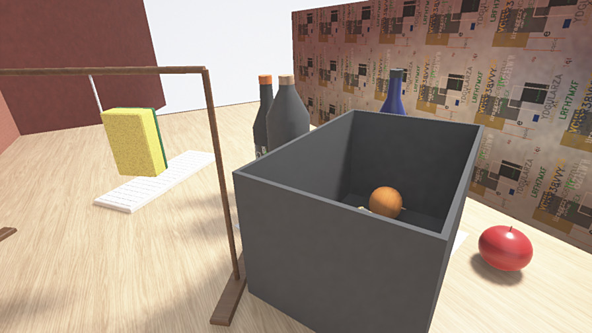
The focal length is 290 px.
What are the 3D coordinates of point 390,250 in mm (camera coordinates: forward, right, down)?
(284, 93, 82)

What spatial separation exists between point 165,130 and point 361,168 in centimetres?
97.4

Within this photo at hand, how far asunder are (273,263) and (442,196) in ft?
1.334

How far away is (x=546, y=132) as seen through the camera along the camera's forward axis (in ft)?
2.463

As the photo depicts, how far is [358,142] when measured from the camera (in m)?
0.680

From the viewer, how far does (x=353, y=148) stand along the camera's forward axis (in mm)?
694

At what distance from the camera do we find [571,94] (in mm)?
689

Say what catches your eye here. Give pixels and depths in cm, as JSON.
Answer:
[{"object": "keyboard", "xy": [155, 186], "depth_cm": 79.1}, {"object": "sponge", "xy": [135, 141], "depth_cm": 40.2}]

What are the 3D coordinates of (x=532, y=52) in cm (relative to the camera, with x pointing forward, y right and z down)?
(73.7, 60.2, -29.0)

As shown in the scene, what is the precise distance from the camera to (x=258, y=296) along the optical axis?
18.20 inches

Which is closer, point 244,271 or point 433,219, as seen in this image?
point 244,271

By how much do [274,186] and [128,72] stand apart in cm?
23.0

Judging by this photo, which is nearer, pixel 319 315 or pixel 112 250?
pixel 319 315

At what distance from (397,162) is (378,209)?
0.118 meters

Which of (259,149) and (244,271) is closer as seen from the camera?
(244,271)

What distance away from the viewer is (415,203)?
65.5cm

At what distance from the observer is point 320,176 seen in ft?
1.933

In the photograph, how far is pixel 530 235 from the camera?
1.917 ft
